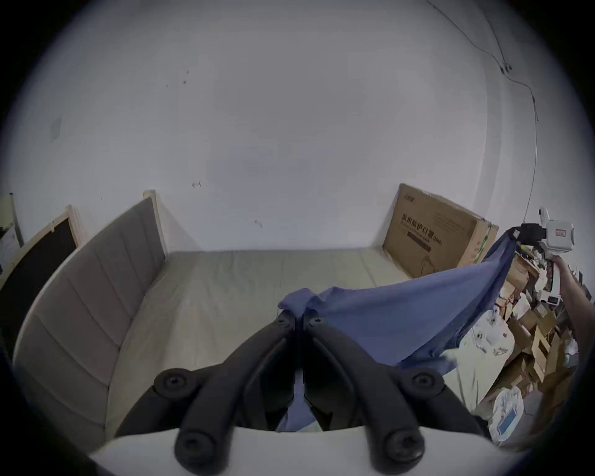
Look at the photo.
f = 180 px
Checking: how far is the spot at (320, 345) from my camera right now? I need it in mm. Around 75 mm
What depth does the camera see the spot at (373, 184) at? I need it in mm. Around 1015 mm
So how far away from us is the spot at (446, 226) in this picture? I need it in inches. Around 28.9 in
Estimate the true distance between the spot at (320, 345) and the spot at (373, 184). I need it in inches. Around 44.1 in
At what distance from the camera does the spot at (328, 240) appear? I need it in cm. Around 114.0 cm
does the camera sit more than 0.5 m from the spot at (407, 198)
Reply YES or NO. YES
